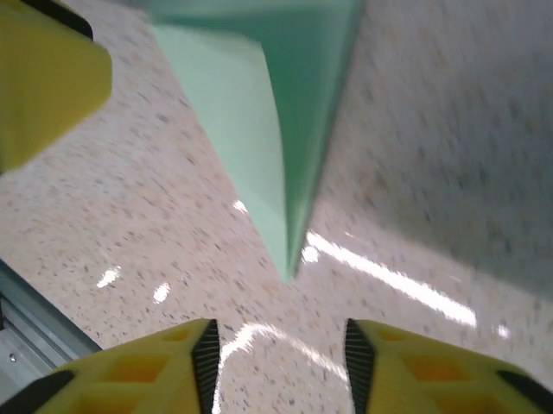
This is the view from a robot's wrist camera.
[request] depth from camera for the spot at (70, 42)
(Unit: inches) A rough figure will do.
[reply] 3 in
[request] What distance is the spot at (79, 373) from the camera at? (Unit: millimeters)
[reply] 62 mm
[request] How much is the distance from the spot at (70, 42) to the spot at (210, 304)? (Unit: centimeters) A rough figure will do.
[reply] 14 cm
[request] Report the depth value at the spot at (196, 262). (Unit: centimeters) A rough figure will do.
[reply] 18 cm
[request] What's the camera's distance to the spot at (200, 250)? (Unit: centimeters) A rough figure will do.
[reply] 17 cm
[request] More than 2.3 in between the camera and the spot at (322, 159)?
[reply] yes
